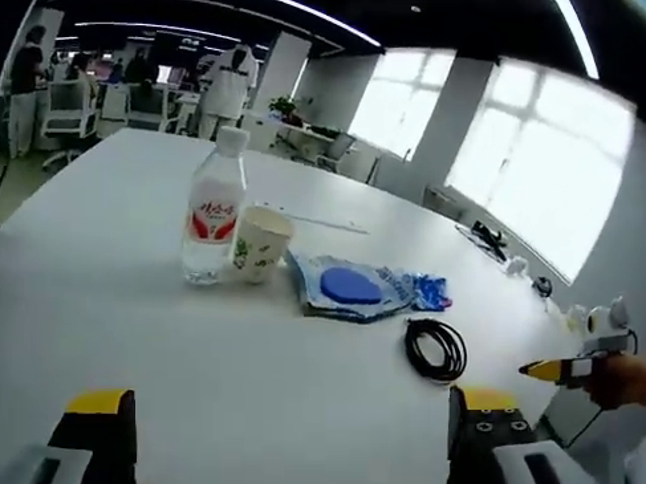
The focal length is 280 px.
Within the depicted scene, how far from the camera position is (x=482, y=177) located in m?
2.554

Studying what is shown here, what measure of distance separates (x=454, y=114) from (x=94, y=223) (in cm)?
352.6

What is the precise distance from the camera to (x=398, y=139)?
144.96 inches

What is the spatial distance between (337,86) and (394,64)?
1622 mm

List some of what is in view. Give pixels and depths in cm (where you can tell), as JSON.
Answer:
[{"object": "counter", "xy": [32, 310]}, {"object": "paper cup", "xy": [258, 243], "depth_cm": 30.8}, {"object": "blue pouch", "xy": [353, 285], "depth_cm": 41.5}]

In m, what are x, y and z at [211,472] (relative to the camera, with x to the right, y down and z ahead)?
(-0.073, 0.158, 0.132)

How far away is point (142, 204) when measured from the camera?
0.394m

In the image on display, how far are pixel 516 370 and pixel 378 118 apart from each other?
4.314 metres

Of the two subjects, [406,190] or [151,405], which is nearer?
[151,405]

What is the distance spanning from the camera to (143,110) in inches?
78.53

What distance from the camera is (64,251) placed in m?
0.231

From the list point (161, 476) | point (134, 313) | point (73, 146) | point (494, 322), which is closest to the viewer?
point (161, 476)

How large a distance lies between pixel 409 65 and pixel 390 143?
141.1 centimetres

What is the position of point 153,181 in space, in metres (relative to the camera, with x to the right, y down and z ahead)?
(-0.342, -0.134, 0.488)

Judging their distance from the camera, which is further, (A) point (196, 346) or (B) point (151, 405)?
(A) point (196, 346)

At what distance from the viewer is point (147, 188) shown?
0.450 meters

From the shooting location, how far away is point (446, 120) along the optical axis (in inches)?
116.43

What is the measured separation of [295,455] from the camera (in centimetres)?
17.1
